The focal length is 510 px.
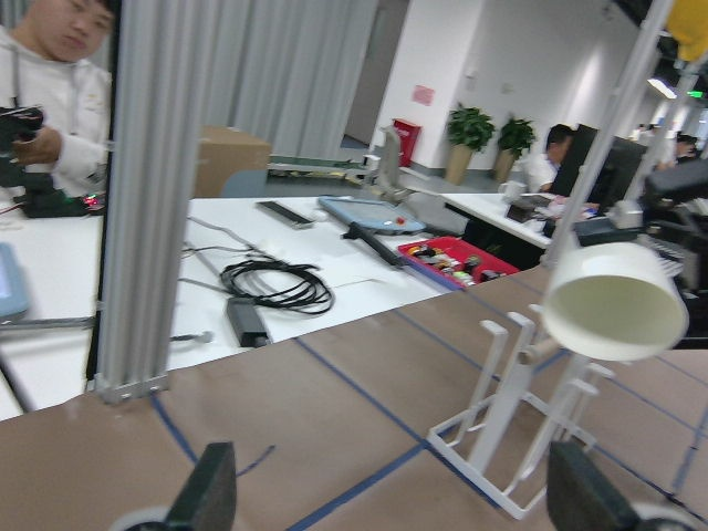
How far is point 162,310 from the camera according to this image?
50.6 cm

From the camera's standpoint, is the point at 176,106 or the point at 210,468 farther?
the point at 176,106

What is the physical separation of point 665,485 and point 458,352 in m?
0.329

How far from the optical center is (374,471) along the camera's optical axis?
1.805 ft

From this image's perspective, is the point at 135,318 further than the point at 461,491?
No

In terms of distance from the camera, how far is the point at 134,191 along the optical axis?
16.72 inches

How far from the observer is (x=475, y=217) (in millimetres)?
2172

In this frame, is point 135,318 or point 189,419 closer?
point 135,318

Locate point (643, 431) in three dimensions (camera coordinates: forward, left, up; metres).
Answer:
(0.784, -0.439, -0.252)

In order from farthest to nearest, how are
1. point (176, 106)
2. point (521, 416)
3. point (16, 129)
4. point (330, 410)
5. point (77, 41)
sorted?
point (77, 41), point (16, 129), point (521, 416), point (330, 410), point (176, 106)

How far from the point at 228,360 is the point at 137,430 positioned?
0.158 metres

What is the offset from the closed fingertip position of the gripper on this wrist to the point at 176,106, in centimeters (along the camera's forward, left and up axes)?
(25.8, 15.9, 18.9)

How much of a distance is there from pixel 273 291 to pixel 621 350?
2.385 ft

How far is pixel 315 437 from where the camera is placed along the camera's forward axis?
0.569m

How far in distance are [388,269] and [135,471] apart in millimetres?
884

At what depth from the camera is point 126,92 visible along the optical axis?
0.393m

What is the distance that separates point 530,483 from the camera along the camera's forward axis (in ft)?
1.986

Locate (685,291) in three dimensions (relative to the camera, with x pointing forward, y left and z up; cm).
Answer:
(36.3, -23.3, -1.7)

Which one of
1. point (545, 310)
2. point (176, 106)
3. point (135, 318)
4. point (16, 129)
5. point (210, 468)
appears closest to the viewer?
point (210, 468)

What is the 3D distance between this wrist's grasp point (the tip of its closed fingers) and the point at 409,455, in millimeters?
460

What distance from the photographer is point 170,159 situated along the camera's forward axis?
1.434ft

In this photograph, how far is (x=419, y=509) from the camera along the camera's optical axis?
0.521m

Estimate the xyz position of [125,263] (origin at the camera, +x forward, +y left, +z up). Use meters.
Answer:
(0.448, 0.202, 0.003)

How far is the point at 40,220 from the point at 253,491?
0.778 m

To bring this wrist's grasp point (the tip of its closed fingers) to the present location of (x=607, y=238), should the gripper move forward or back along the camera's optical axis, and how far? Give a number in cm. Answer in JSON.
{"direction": "forward", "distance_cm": 19.2}

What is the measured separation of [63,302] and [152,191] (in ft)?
1.475

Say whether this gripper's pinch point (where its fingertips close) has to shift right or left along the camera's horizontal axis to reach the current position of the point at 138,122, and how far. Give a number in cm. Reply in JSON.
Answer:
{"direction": "left", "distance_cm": 18.3}
